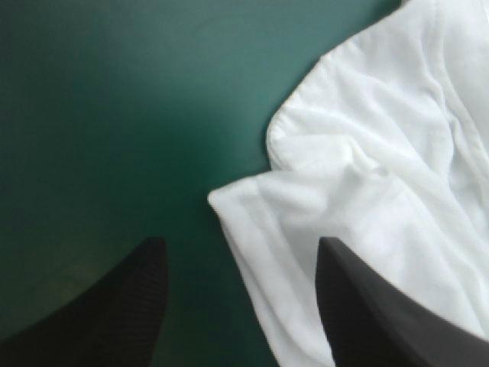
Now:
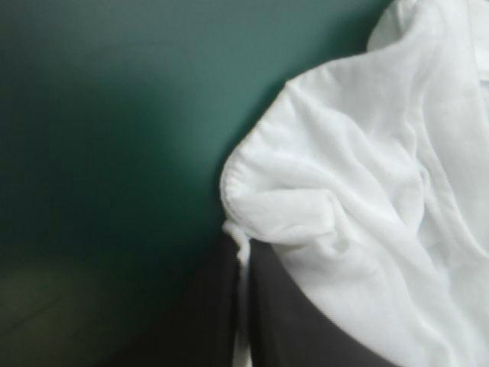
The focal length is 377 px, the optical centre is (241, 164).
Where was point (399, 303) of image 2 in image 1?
[432, 228]
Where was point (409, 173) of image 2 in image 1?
[439, 123]
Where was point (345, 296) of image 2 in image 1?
[384, 215]
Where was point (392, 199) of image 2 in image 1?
[425, 144]
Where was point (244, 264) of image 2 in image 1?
moved
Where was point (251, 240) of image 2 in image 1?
moved
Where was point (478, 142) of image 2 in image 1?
out of view
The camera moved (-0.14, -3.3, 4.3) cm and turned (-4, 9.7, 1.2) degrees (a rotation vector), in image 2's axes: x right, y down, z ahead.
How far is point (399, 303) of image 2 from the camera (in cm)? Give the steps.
In image 1: (432, 228)
Lens distortion: small
Without the rotation = (432, 228) rotated by (4, -9.7, -1.2) degrees = (357, 195)
Shift in y = 195 - 303 = -108 px
Pixels from centre = 195 - 164 = 31 px
Depth = (focal length · move down - pixels from centre · move ahead) / shift = (377 · (-3.3) - 31 · 4.3) / (-108) = (-1244.1 - 133.3) / (-108) = -1377.4 / (-108) = 12.8 cm
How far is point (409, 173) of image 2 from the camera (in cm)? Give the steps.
In image 1: (439, 123)
Lens distortion: small
Without the rotation = (439, 123) rotated by (4, -9.7, -1.2) degrees = (364, 97)
Shift in y = 97 - 173 = -76 px
Pixels from centre = 97 - 164 = -67 px
Depth = (focal length · move down - pixels from centre · move ahead) / shift = (377 · (-3.3) - (-67) · 4.3) / (-76) = (-1244.1 - (-288.1)) / (-76) = -956 / (-76) = 12.6 cm
